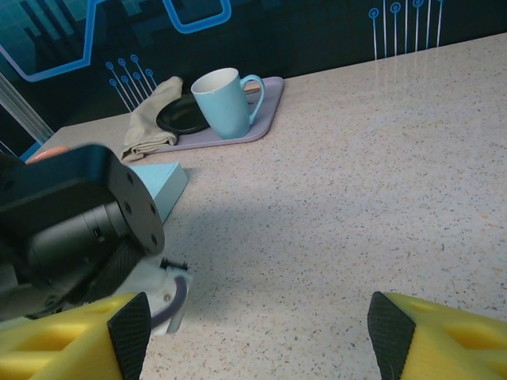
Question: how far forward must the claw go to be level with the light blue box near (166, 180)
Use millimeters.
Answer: That'd be 355 mm.

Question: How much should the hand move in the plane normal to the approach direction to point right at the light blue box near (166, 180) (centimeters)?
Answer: You'd move 13 cm left and 11 cm down.

